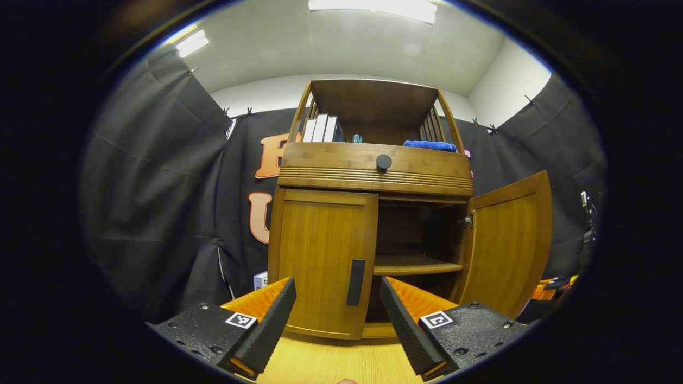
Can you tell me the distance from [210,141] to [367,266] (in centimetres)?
118.4

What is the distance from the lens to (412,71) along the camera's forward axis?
5.113 feet

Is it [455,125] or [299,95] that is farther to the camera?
[299,95]

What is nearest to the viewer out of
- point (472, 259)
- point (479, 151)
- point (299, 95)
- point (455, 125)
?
point (472, 259)

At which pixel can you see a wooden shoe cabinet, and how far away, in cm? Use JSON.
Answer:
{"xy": [373, 171], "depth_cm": 43.9}

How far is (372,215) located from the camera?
1.359 feet

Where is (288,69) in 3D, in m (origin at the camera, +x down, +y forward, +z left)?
(-1.924, 1.732, 0.725)

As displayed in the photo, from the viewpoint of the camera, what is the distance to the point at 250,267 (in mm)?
877

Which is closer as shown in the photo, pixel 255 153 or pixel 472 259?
pixel 472 259

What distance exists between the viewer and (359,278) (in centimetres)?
34.9

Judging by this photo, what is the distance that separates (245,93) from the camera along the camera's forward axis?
1811 mm

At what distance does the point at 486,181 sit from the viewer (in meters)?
0.83

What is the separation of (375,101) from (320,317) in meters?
1.01

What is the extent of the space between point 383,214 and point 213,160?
3.557ft

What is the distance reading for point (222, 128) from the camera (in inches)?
38.71

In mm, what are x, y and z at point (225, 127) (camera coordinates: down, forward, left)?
(-557, 1015, 871)

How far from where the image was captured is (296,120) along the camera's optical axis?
54.3cm

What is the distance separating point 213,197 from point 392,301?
1.12m
